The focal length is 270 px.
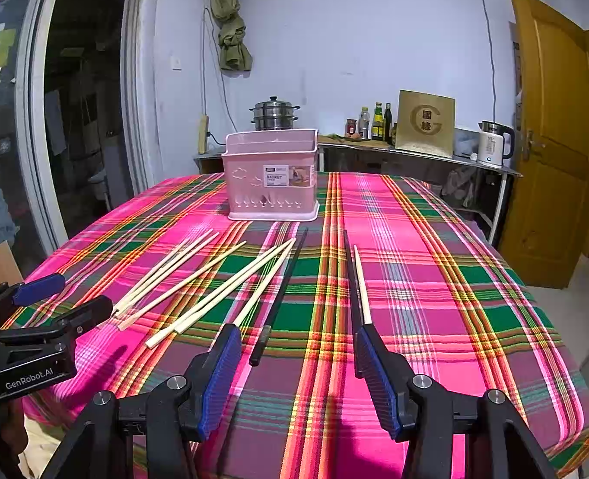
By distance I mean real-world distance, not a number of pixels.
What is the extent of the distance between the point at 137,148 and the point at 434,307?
1.47 m

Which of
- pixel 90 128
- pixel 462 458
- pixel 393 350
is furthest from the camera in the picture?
pixel 90 128

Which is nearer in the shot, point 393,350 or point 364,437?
point 364,437

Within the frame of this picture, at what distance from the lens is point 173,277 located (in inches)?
11.19

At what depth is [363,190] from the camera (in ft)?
1.88

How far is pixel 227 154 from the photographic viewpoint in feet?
1.28

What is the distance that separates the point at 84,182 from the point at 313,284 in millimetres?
3210

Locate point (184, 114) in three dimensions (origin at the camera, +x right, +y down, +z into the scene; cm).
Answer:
(-61.7, -72.1, 130.0)

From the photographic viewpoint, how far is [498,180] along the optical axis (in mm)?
1185

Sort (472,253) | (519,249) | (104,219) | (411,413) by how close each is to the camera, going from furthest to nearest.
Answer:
(519,249), (104,219), (472,253), (411,413)

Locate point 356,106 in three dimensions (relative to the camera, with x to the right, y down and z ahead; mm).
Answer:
(397, -870, 1543)

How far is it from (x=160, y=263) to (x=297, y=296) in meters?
0.19

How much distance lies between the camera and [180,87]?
1218 millimetres

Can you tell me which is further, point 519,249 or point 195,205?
point 519,249

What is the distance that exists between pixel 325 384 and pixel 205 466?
0.10m

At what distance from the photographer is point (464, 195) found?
141.7 cm

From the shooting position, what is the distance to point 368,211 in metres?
0.45

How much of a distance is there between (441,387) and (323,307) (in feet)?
0.56

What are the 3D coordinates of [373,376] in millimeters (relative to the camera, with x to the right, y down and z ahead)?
(29, 50, 86)

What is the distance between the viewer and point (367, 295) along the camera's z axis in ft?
0.80

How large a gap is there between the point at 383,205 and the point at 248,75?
1.68 metres

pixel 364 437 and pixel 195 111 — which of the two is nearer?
pixel 364 437

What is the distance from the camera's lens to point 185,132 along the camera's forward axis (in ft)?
4.39
